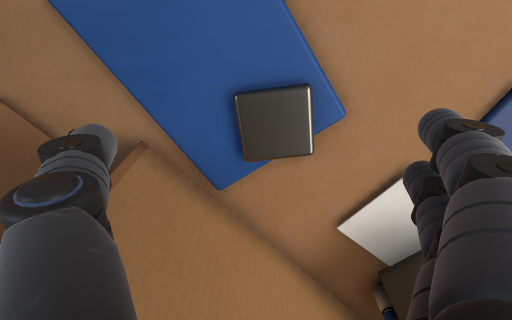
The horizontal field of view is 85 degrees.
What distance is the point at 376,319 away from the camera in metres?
0.536

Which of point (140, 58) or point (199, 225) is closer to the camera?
point (140, 58)

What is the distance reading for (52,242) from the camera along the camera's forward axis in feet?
0.223

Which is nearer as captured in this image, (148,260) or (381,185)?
(148,260)

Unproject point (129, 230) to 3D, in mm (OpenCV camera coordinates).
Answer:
(-119, 66, 263)

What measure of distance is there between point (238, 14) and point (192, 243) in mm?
251

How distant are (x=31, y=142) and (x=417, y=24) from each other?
484mm

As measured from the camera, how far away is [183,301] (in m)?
0.259

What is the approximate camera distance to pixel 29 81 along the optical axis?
13.18 inches

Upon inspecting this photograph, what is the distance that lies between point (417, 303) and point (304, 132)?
26.0cm

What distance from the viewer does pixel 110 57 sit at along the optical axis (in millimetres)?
309

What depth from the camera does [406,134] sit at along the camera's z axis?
1.182 ft

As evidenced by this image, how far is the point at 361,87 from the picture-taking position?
1.094ft

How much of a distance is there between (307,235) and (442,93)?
26.6 centimetres

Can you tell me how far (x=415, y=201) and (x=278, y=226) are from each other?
0.304 meters

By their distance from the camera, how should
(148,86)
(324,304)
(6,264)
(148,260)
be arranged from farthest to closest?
(324,304)
(148,86)
(148,260)
(6,264)

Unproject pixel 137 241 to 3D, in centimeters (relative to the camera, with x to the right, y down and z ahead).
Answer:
(-11.1, 7.6, 26.2)

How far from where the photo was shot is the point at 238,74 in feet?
1.035

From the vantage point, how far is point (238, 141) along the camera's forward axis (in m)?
0.353

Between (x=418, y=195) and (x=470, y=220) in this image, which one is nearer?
(x=470, y=220)

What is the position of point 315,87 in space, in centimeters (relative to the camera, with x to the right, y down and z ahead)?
(6.8, -8.3, 32.1)

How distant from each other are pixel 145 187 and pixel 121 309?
0.273m

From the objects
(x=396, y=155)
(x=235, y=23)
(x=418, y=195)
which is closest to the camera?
(x=418, y=195)
